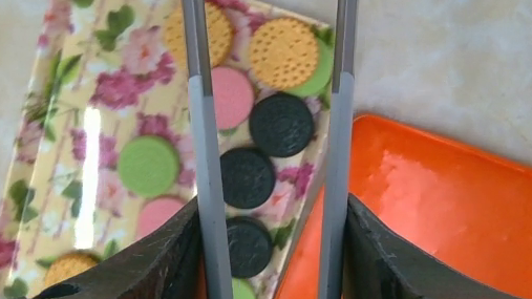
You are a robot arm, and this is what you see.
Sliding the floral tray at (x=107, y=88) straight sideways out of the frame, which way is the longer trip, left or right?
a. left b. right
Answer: b. right
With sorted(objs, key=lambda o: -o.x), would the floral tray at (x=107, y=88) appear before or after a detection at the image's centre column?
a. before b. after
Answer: b. after
